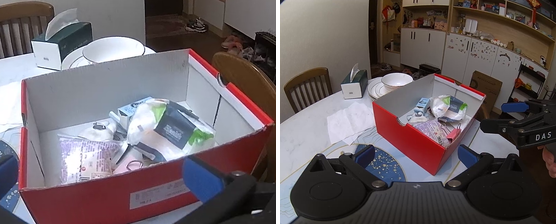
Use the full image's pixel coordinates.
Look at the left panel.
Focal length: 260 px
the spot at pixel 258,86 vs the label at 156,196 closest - The label at 156,196.
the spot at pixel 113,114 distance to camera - 0.40 metres.
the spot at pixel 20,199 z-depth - 0.32 metres.
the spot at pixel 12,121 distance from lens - 0.44 metres.
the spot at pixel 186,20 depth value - 2.99 metres.
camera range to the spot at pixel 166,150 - 0.33 metres.
